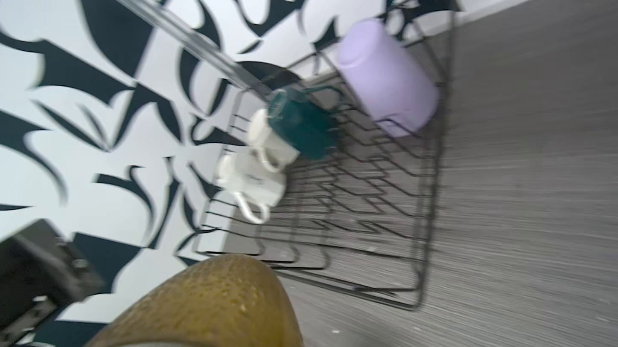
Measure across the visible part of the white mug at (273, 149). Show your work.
Actual span ~ 10.6 cm
Edge pixels: (250, 120), (286, 165)
Span in the image = sqrt((286 - 250)**2 + (165 - 120)**2) = 58 px
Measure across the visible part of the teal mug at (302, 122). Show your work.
Actual span ~ 11.2 cm
Edge pixels: (268, 122), (338, 122)
Span in the image = 338 - 268 = 70 px
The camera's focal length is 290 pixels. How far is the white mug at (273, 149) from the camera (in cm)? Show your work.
Depth = focal length * actual span / span in the image = 290 * 10.6 / 58 = 53.0 cm
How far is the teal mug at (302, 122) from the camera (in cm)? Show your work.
Depth = focal length * actual span / span in the image = 290 * 11.2 / 70 = 46.4 cm
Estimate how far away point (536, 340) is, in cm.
25.9
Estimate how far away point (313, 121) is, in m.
0.44
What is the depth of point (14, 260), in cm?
20.4
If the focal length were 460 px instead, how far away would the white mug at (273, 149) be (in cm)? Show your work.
Depth = focal length * actual span / span in the image = 460 * 10.6 / 58 = 84.1 cm
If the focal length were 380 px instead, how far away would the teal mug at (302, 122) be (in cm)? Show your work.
Depth = focal length * actual span / span in the image = 380 * 11.2 / 70 = 60.8 cm
